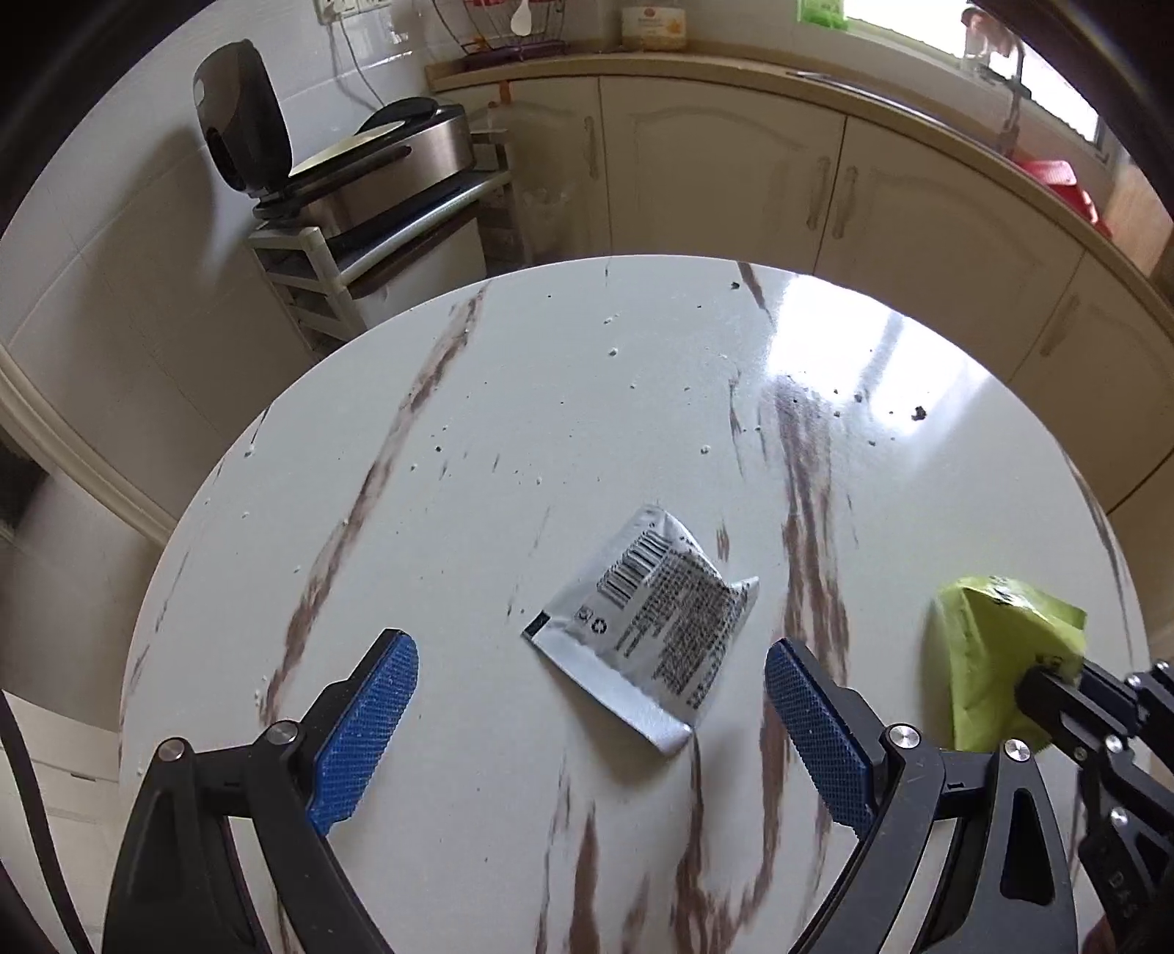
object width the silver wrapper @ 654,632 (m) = 0.048
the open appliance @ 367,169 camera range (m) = 0.444
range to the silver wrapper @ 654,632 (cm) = 12.3
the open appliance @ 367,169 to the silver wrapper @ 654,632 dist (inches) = 25.7
